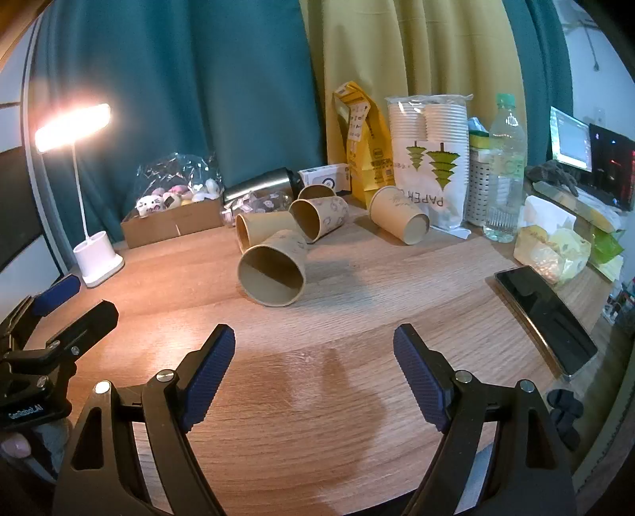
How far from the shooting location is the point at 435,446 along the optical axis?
0.380 ft

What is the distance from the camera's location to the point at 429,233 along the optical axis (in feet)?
1.215

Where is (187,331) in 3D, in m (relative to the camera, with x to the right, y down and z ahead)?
(-0.143, 0.079, 0.241)

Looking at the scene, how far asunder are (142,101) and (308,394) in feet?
2.184

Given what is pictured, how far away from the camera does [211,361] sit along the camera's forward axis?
0.086 m

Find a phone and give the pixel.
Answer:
[546,314]

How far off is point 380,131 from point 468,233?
0.826 feet

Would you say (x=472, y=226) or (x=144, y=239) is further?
(x=144, y=239)

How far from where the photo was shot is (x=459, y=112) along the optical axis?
0.270 metres

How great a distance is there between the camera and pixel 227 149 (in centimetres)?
49.3

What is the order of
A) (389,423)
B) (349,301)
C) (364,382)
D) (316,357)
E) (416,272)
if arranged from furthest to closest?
(416,272) > (349,301) > (316,357) > (364,382) > (389,423)

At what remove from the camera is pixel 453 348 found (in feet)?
0.605

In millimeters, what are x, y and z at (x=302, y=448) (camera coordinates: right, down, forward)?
(-8, 129, 132)

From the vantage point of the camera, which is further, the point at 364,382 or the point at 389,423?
the point at 364,382

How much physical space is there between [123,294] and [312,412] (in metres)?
0.352

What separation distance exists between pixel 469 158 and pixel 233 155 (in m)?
0.486

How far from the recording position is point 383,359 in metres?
0.192

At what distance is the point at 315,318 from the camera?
0.245m
